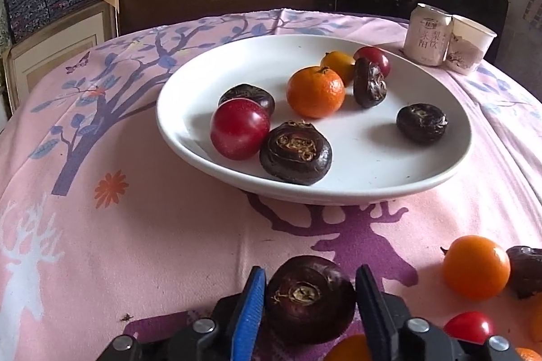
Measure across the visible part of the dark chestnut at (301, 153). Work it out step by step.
True span ≈ 4.2 cm
Opposite edges: (263, 141), (331, 163)
Apparent span = √((331 - 263)² + (163 - 141)²) = 71 px
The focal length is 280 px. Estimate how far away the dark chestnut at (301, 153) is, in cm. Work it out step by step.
Depth = focal length · true span / apparent span = 280 · 4.2 / 71 = 16.6 cm
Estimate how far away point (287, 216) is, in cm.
16.4
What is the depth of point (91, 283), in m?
0.121
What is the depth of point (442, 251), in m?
0.157
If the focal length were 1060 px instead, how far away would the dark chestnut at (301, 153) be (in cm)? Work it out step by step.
Depth = focal length · true span / apparent span = 1060 · 4.2 / 71 = 62.7 cm
